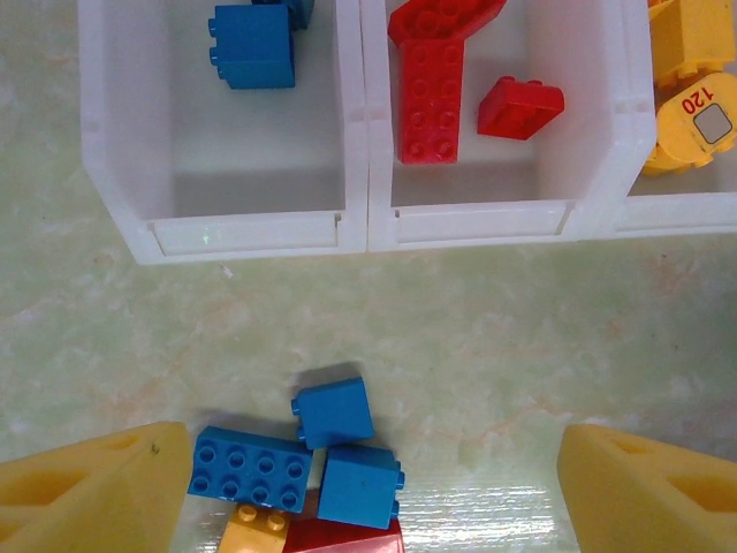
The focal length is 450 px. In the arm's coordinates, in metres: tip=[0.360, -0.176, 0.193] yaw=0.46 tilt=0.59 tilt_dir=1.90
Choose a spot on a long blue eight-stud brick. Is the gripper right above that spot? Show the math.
Long blue eight-stud brick: pixel (255, 467)
Spot straight below the gripper: (348, 347)
Gap right in the image ≈ -0.050 m
Gap up in the image ≈ -0.063 m
Image right, in the arm's axes = (cos(yaw), sin(yaw)) = (cos(0.46), sin(0.46)) = (0.896, 0.444)
Image up, in the arm's axes = (-sin(yaw), cos(yaw)) = (-0.444, 0.896)
Move = gap right · image right + gap up · image up = -0.050 · (0.896, 0.444) + (-0.063) · (-0.444, 0.896) = (-0.017, -0.079) m
Goal = tip + move = (0.360, -0.176) + (-0.017, -0.079) = (0.343, -0.255) m
Length of the move = √((-0.017)² + (-0.079)²) = 0.081 m
Lined up (within 0.02 m)? 0.081 ≥ 0.02, so no
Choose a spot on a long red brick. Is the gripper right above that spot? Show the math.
Long red brick: pixel (432, 104)
Spot straight below the gripper: (348, 347)
Gap right in the image ≈ 0.044 m
Gap up in the image ≈ 0.138 m
Image right, in the arm's axes = (cos(yaw), sin(yaw)) = (cos(0.46), sin(0.46)) = (0.896, 0.444)
Image up, in the arm's axes = (-sin(yaw), cos(yaw)) = (-0.444, 0.896)
Move = gap right · image right + gap up · image up = 0.044 · (0.896, 0.444) + 0.138 · (-0.444, 0.896) = (-0.022, 0.143) m
Goal = tip + move = (0.360, -0.176) + (-0.022, 0.143) = (0.338, -0.033) m
Length of the move = √((-0.022)² + 0.143²) = 0.145 m
Lined up (within 0.02 m)? 0.145 ≥ 0.02, so no
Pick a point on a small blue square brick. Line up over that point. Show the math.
Small blue square brick: pixel (335, 410)
Spot straight below the gripper: (348, 347)
Gap right in the image ≈ -0.007 m
Gap up in the image ≈ -0.034 m
Image right, in the arm's axes = (cos(yaw), sin(yaw)) = (cos(0.46), sin(0.46)) = (0.896, 0.444)
Image up, in the arm's axes = (-sin(yaw), cos(yaw)) = (-0.444, 0.896)
Move = gap right · image right + gap up · image up = -0.007 · (0.896, 0.444) + (-0.034) · (-0.444, 0.896) = (0.009, -0.034) m
Goal = tip + move = (0.360, -0.176) + (0.009, -0.034) = (0.369, -0.210) m
Length of the move = √(0.009² + (-0.034)²) = 0.035 m
Lined up before the move (within 0.02 m)? 0.035 ≥ 0.02, so no
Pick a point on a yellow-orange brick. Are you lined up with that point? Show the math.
Yellow-orange brick: pixel (259, 531)
Spot straight below the gripper: (348, 347)
Gap right in the image ≈ -0.045 m
Gap up in the image ≈ -0.094 m
Image right, in the arm's axes = (cos(yaw), sin(yaw)) = (cos(0.46), sin(0.46)) = (0.896, 0.444)
Image up, in the arm's axes = (-sin(yaw), cos(yaw)) = (-0.444, 0.896)
Move = gap right · image right + gap up · image up = -0.045 · (0.896, 0.444) + (-0.094) · (-0.444, 0.896) = (0.001, -0.104) m
Goal = tip + move = (0.360, -0.176) + (0.001, -0.104) = (0.361, -0.280) m
Length of the move = √(0.001² + (-0.104)²) = 0.104 m
Lined up (within 0.02 m)? 0.104 ≥ 0.02, so no
